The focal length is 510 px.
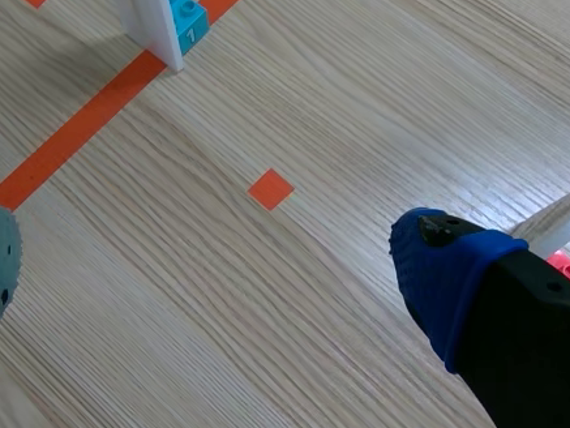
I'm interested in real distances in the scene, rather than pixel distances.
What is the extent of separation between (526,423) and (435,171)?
0.234m

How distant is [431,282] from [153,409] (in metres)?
0.208

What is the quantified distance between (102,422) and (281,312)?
111 mm

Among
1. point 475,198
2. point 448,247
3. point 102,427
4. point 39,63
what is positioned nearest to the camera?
point 448,247

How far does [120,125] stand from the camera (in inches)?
12.24

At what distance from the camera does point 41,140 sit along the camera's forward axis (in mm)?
308

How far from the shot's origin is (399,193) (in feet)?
0.984

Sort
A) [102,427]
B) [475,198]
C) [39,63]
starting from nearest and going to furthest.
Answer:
1. [102,427]
2. [475,198]
3. [39,63]

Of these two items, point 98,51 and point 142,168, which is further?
point 98,51

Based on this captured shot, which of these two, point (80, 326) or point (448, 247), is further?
point (80, 326)

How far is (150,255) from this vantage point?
11.34 inches

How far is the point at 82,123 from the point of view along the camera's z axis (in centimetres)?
31.1

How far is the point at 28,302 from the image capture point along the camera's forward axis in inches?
11.00

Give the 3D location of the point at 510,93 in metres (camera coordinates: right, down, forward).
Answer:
(0.138, -0.074, 0.319)

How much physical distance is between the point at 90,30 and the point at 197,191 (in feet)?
0.450

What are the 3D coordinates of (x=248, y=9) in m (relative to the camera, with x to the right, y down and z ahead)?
(-0.024, -0.135, 0.336)

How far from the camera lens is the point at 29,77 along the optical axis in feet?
1.051

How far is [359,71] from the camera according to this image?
1.059ft

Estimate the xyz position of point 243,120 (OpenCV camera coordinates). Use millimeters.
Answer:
(-26, -57, 313)

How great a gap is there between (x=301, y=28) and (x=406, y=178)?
0.393ft

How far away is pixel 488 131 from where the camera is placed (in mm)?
312

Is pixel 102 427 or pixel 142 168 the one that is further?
pixel 142 168

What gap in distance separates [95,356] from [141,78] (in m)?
0.172
